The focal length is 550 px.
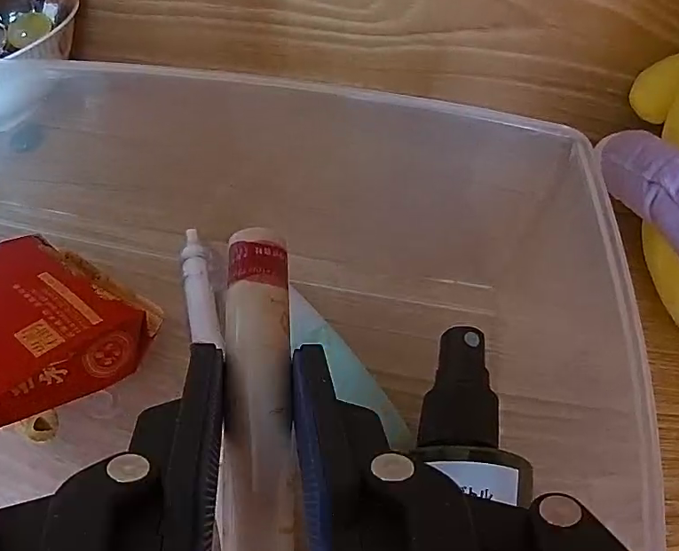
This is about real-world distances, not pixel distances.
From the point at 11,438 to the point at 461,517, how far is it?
142 millimetres

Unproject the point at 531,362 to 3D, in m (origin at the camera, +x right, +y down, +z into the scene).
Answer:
(0.060, 0.027, 0.162)

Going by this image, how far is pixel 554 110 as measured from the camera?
10.47 inches

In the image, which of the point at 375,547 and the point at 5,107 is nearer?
the point at 375,547

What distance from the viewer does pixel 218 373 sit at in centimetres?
10.9

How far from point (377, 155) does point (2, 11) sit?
201mm

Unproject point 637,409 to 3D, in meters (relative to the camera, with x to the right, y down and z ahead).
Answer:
(0.060, 0.027, 0.096)

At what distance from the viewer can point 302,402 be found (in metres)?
0.103

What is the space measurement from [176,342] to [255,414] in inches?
2.92

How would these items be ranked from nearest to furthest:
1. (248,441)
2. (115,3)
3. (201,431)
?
(201,431) → (248,441) → (115,3)

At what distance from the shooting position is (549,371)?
0.483 ft

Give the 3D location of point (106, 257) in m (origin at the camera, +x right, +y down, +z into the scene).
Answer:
(-0.088, -0.006, 0.195)

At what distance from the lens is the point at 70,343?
13.1 centimetres

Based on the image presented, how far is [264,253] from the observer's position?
0.137 m

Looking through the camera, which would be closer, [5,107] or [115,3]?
[5,107]

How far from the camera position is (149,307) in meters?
0.162

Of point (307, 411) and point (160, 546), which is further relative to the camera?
point (307, 411)

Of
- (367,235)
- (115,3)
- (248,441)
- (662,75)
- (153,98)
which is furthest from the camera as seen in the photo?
(115,3)

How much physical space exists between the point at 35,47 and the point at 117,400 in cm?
16.3

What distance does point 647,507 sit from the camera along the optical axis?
0.083 meters

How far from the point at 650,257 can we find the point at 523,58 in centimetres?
12.0

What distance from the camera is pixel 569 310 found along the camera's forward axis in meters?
0.141

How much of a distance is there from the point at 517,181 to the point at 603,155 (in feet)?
0.178
